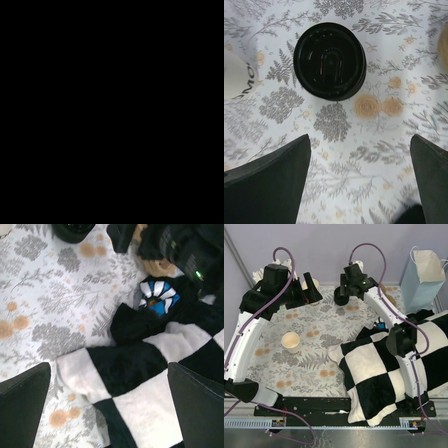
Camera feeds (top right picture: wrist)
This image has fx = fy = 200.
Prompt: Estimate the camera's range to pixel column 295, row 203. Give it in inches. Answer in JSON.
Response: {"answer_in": 4.7}

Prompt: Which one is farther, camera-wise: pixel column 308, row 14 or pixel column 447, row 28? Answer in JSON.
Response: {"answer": "pixel column 308, row 14"}

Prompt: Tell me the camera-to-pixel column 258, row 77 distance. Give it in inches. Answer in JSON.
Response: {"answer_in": 13.8}

